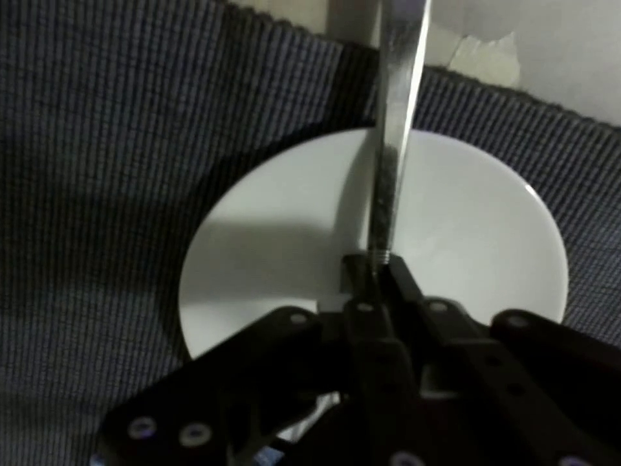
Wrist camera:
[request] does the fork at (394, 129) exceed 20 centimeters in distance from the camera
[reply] No.
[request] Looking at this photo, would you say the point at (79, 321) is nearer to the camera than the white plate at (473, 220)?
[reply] No.
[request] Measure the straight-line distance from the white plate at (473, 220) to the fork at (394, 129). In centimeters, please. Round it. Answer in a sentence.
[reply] Taking depth into account, the white plate at (473, 220) and the fork at (394, 129) are 4 centimeters apart.
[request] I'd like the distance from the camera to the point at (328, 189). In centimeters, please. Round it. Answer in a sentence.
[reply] The depth of the point at (328, 189) is 16 centimeters.
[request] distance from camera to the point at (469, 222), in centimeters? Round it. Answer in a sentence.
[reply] The camera is separated from the point at (469, 222) by 16 centimeters.
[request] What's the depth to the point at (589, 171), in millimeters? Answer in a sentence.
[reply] The camera sees the point at (589, 171) at a depth of 163 millimeters.
